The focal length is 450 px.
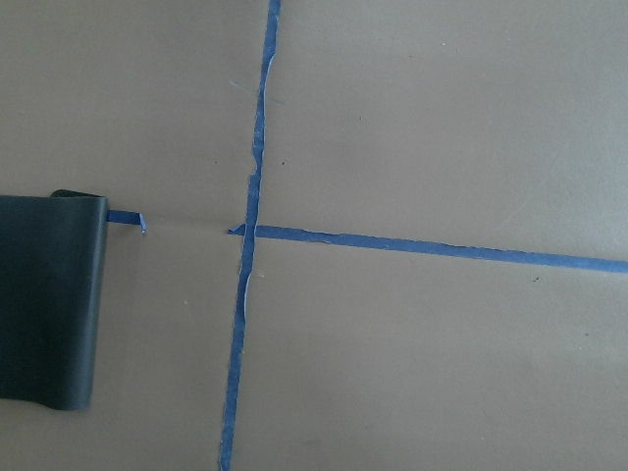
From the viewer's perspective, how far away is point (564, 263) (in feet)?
1.259

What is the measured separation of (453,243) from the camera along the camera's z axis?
0.380 meters

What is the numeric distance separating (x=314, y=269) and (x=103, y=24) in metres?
0.263

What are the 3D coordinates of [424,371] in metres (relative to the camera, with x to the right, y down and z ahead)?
(0.092, 0.115, 0.381)

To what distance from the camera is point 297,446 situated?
378 mm

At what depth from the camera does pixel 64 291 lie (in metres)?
0.357

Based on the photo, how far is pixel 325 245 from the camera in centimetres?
37.6

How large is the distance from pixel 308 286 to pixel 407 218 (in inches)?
3.94

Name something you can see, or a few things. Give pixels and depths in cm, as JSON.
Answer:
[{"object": "flat black mat", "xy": [44, 299], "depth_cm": 35.9}]

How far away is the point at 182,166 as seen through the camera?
37.1 centimetres

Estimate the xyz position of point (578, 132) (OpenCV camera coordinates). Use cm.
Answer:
(22.2, -8.5, 38.3)

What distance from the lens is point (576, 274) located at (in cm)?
38.4

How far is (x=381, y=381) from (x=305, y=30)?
0.975 ft

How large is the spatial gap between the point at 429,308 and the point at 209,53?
0.912 ft

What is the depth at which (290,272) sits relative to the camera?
376 mm
